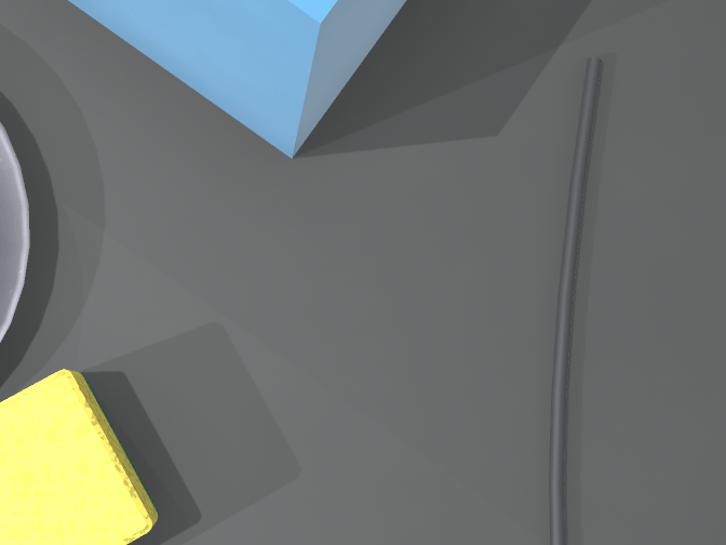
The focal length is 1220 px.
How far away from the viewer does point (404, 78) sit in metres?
0.483

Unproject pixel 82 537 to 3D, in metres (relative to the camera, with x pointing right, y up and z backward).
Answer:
(-0.095, -0.090, -0.414)

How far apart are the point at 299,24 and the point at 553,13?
202 millimetres

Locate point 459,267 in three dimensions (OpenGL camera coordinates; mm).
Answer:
(38, 2, -477)

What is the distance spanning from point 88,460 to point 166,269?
0.275 feet

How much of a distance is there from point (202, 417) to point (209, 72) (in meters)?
0.129

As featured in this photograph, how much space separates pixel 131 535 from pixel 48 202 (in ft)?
0.435

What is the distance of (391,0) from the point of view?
433 millimetres

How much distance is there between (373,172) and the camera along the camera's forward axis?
47.8 cm

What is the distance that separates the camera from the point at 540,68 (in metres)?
0.489

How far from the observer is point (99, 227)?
1.524 ft

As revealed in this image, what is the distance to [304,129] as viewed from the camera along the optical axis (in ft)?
1.455

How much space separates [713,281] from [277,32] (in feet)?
0.763

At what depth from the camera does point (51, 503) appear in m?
0.414

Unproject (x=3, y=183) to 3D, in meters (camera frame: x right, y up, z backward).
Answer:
(-0.132, 0.033, -0.445)

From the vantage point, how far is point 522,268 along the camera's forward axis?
0.479m

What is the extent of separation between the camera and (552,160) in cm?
48.5
